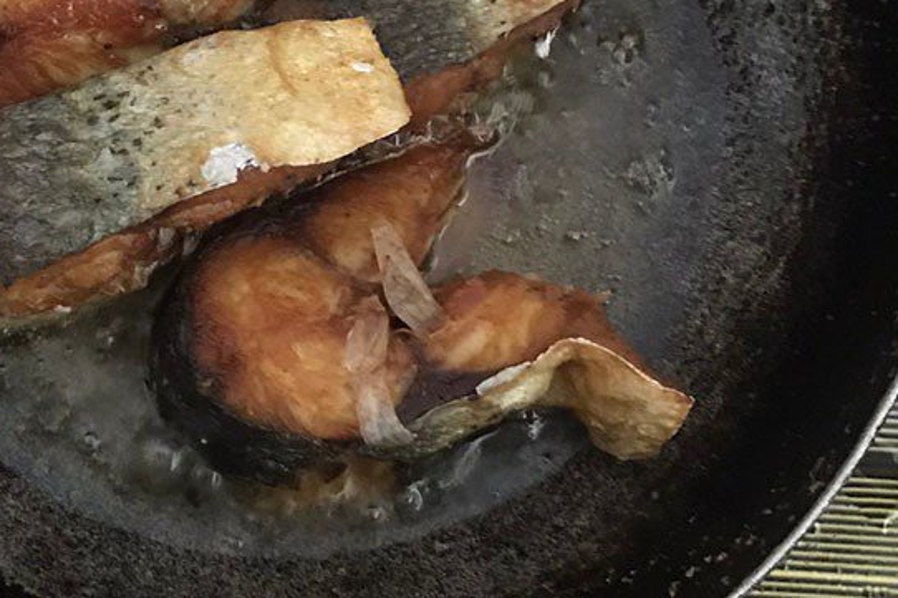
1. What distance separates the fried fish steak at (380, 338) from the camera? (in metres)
0.462 metres
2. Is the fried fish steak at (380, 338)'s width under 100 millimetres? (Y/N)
Y
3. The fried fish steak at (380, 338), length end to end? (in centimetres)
13.0 centimetres
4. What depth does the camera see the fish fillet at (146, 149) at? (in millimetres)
457 millimetres
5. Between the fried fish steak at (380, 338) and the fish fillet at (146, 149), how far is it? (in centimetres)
7.3 centimetres
